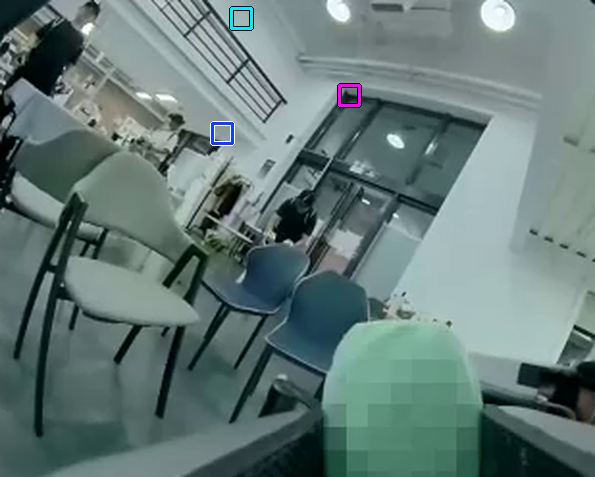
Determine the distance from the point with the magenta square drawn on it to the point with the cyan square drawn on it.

roughly 2.70 m

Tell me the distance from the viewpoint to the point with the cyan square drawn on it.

roughly 5.17 m

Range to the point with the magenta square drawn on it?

roughly 6.20 m

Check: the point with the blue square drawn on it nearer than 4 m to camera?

no

